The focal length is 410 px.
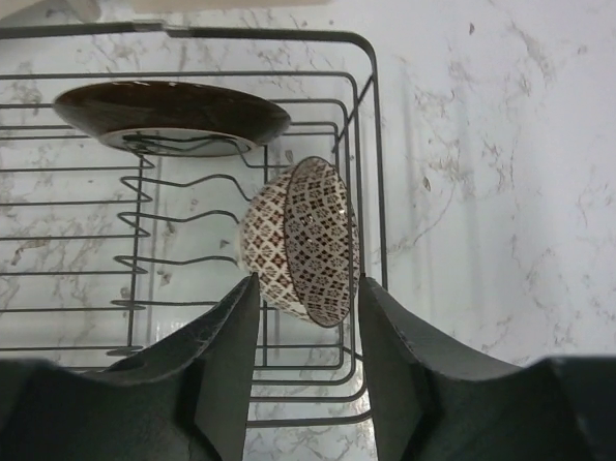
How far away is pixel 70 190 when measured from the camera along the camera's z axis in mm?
373

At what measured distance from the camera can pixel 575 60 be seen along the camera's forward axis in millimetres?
395

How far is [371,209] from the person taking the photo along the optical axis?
36.5cm

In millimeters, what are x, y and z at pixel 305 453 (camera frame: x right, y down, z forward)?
(-2, 179, 323)

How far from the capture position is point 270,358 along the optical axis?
0.339m

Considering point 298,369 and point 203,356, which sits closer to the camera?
point 203,356

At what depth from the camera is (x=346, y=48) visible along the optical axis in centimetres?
40.1

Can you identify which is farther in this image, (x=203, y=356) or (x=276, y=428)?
(x=276, y=428)

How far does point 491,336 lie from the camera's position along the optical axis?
1.117 ft

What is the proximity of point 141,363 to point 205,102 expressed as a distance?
19.3cm

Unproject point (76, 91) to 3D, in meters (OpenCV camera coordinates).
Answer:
(-0.132, -0.079, 0.231)

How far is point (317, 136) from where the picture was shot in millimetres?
381

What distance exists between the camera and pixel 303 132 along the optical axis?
38.2 cm

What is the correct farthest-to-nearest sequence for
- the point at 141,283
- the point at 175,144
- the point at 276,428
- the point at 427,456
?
the point at 141,283
the point at 276,428
the point at 175,144
the point at 427,456

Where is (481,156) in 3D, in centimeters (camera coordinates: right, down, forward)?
(16.3, -6.9, 37.5)

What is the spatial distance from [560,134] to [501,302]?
17.3cm

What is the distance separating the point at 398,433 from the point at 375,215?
11.43 inches

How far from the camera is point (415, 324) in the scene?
9.9 centimetres

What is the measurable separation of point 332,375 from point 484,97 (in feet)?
0.971

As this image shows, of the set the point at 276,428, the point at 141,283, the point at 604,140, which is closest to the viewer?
the point at 276,428

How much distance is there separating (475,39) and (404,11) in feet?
0.254

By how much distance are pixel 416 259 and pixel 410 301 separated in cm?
3.7

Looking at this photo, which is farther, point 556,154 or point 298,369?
point 556,154
